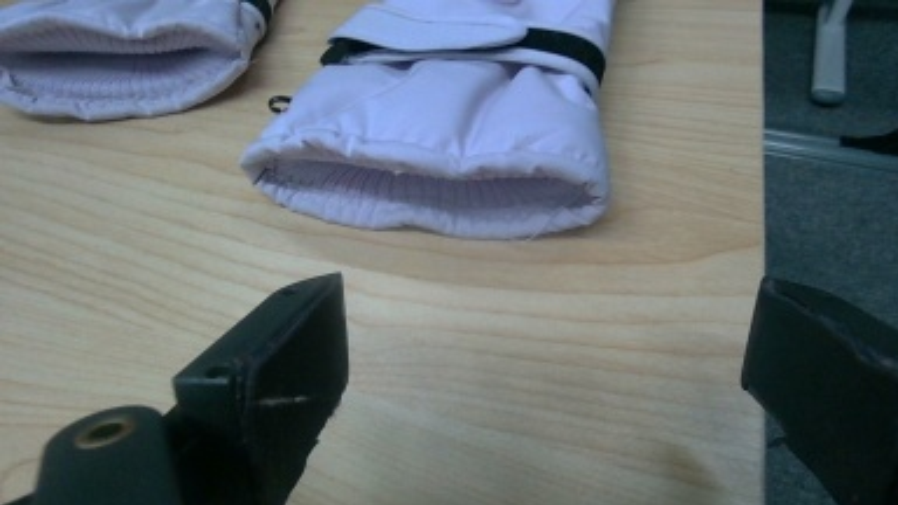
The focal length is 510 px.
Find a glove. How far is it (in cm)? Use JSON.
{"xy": [436, 136], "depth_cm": 14.1}
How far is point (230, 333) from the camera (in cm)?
7.1
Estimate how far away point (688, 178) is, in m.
0.174
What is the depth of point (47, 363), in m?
0.143
